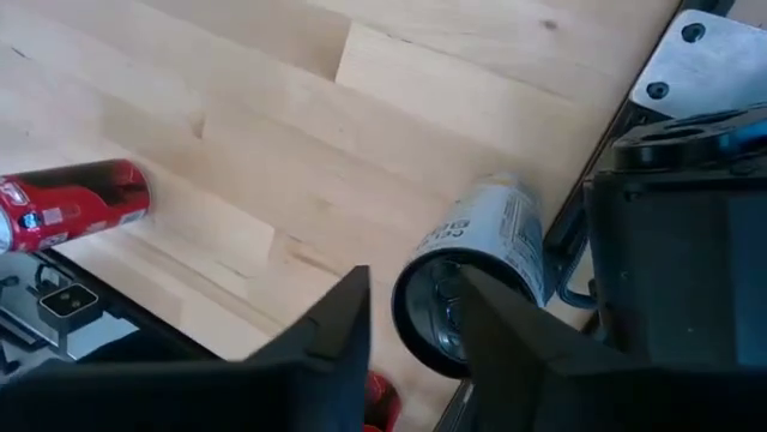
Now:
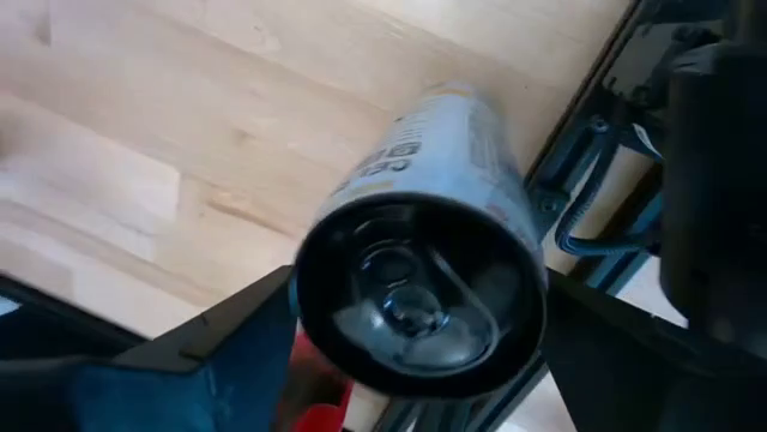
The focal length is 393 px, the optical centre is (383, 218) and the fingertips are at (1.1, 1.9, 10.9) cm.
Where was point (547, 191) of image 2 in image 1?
[555, 256]
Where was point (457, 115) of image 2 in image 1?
[497, 201]
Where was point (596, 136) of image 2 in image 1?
[585, 217]
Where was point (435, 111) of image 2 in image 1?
[483, 197]
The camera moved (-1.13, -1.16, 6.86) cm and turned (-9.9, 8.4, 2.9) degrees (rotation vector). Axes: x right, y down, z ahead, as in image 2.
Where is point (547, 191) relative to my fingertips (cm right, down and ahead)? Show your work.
Match in image 1: (555, 256)
Lens distortion: small
With the camera's turn undone = (555, 256) rotated by (9.9, -8.4, -2.9) degrees = (490, 181)
Parallax in x = 490 − 547 = -57 px
Pixels from centre = 490 − 383 = 107 px
Depth = (focal length × move right − pixels from centre × move ahead) / parallax = (393 × (-1.13) − 107 × 6.86) / (-57) = (-444.09 − 734.02) / (-57) = -1178.11 / (-57) = 20.7 cm
Right of the camera = (x − centre x) × depth / focal length = (547 − 383) × 20.7 / 393 = 8.6 cm
Down from the camera = (y − centre y) × depth / focal length = (191 − 218) × 20.7 / 393 = -1.4 cm
Offset = (right, down, depth) − fingertips = (8.6, -1.4, 20.7) − (1.1, 1.9, 10.9) = (7.5, -3.3, 9.8) cm
Between the fingers? no
